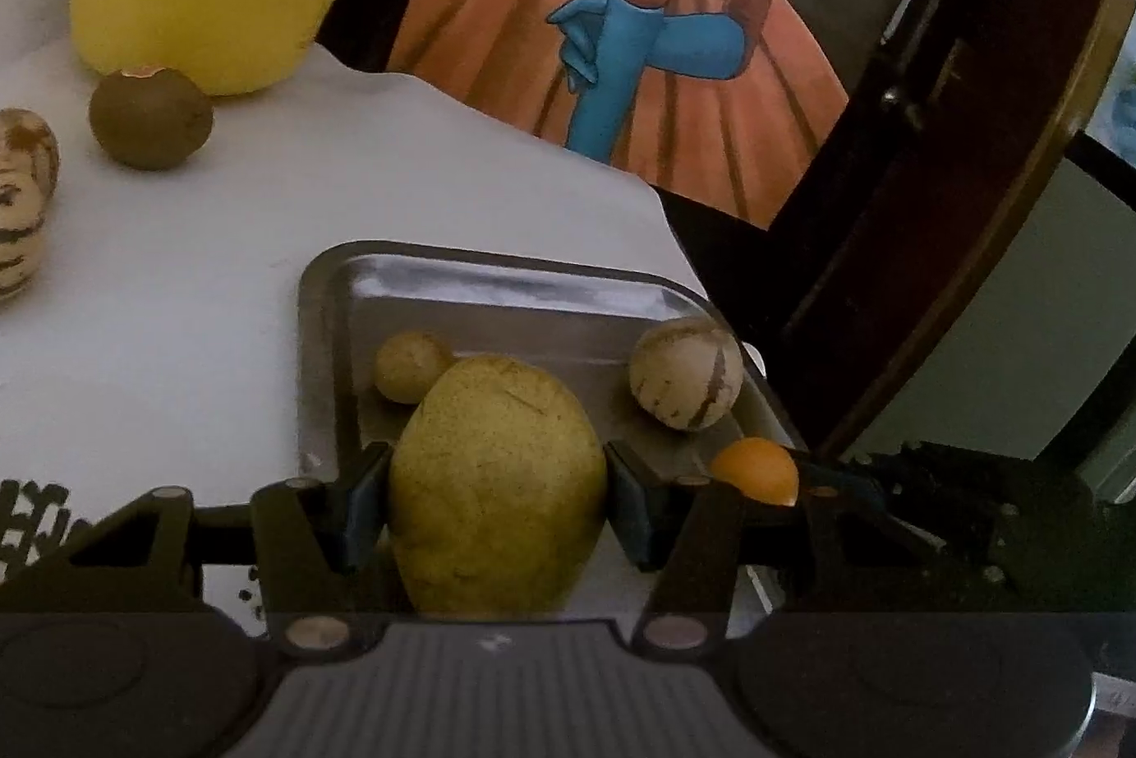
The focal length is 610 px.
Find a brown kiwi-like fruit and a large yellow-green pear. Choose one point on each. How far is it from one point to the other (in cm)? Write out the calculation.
Brown kiwi-like fruit: pixel (150, 117), depth ~ 23.2 cm
Large yellow-green pear: pixel (498, 482), depth ~ 11.5 cm
Difference across the image ~ 19.4 cm
Depth difference = 23.2 - 11.5 = 11.7 cm
Straight-line distance = sqrt(difference across the image**2 + depth difference**2) = sqrt(19.4**2 + 11.7**2) = 22.7 cm
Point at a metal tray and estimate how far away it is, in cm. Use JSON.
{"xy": [491, 273], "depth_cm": 26.7}
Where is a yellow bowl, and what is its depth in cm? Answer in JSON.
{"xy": [195, 10], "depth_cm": 25.7}
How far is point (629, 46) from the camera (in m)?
0.668
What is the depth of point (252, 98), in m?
0.351
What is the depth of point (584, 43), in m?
0.665
